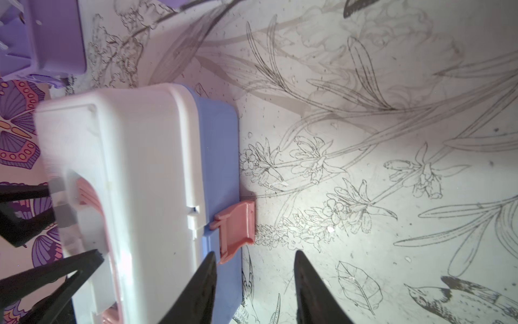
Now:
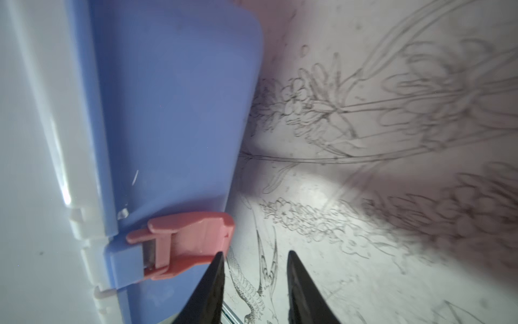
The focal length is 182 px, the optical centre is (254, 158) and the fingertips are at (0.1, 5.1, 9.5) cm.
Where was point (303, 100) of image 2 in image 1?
[253, 161]
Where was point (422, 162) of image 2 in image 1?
[313, 190]
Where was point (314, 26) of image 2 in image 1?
[253, 123]
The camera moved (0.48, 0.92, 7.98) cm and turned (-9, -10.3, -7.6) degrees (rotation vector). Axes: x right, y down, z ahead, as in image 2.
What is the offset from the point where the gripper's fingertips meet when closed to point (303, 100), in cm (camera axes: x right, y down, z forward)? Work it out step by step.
Match in image 1: (253, 161)
Lens distortion: small, but non-square pixels can throw off triangulation
Depth ≈ 12.1 cm
Right of the camera ≈ 3.3 cm
Down from the camera ≈ -3.6 cm
Offset = (right, down, depth) − fingertips = (3.3, -3.6, 12.1) − (0.1, 5.1, 9.5) = (3.2, -8.7, 2.6) cm
Between the fingers? no
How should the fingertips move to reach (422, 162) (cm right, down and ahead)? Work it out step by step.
Match in image 1: (313, 190)
Lens distortion: small
With the camera's turn undone = (313, 190) rotated by (9, 10.3, 7.6) degrees = (347, 173)
Disparity in x = 347 − 422 = -75 px
Pixels from centre = 347 − 254 = 93 px
Depth = (focal length × move right − pixels from centre × move ahead) ÷ disparity = (182 × 0.48 − 93 × 7.98) ÷ (-75) = (87.36 − 742.14) ÷ (-75) = -654.78 ÷ (-75) = 8.7 cm
Right of the camera = (x − centre x) × depth ÷ focal length = (422 − 254) × 8.7 ÷ 182 = 8.0 cm
Down from the camera = (y − centre y) × depth ÷ focal length = (162 − 158) × 8.7 ÷ 182 = 0.2 cm
Offset = (right, down, depth) − fingertips = (8.0, 0.2, 8.7) − (0.1, 5.1, 9.5) = (7.9, -4.9, -0.8) cm
Between the fingers? no
